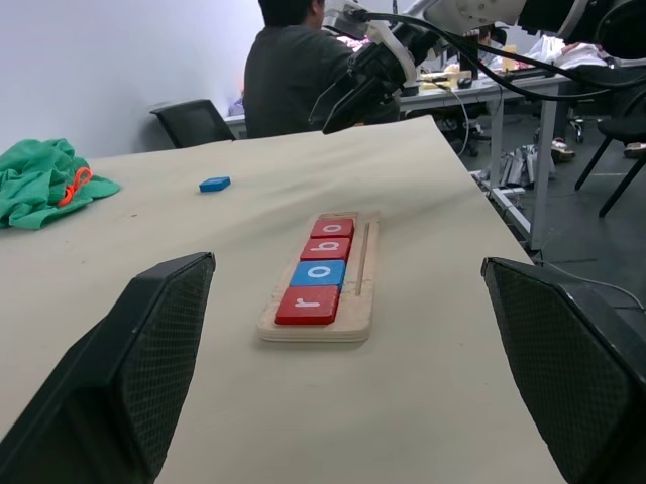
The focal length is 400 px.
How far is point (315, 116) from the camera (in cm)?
42.0
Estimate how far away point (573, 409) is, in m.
0.066
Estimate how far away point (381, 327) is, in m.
0.208
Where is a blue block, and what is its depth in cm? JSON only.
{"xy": [317, 272], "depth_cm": 24.3}
